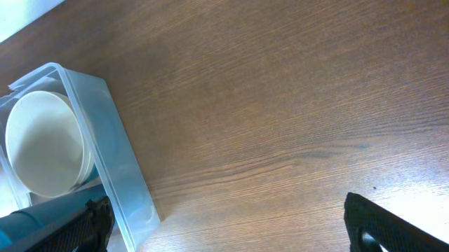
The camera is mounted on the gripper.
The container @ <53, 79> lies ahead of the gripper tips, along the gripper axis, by 271 millimeters.
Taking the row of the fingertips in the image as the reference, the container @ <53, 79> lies above it.
